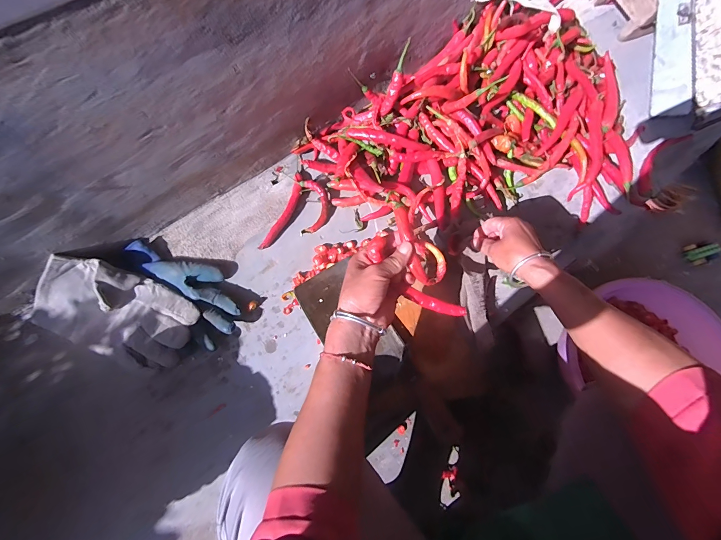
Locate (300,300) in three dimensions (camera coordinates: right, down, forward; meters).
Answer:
(-0.091, 0.046, 0.502)

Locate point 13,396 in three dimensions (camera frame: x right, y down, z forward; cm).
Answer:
(-52.4, 19.2, 50.2)

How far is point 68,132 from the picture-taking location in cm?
36.1

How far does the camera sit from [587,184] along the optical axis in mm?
591

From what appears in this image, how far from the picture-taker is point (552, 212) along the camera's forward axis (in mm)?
609

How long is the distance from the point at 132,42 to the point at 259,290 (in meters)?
0.337

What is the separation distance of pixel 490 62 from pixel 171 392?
79.1cm

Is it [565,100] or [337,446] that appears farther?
[565,100]

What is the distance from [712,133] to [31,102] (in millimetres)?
1121

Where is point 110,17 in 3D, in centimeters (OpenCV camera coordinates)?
(-23.3, -23.5, 30.9)

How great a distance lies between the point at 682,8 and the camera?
56.5 centimetres

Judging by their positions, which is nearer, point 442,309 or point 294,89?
point 442,309

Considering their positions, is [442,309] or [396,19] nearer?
[442,309]

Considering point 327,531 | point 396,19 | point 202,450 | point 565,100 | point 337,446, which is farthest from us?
point 565,100

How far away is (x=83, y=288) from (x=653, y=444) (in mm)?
720

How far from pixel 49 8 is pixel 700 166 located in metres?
1.417

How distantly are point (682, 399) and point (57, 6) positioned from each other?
63.5 centimetres

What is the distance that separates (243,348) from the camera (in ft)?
1.676

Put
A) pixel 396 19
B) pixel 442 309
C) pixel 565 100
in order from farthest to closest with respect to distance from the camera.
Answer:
pixel 565 100 → pixel 396 19 → pixel 442 309

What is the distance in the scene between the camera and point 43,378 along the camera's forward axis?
49.5 cm

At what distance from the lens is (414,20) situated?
21.73 inches

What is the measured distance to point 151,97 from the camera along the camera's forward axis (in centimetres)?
38.6

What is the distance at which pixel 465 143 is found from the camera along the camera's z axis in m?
0.571
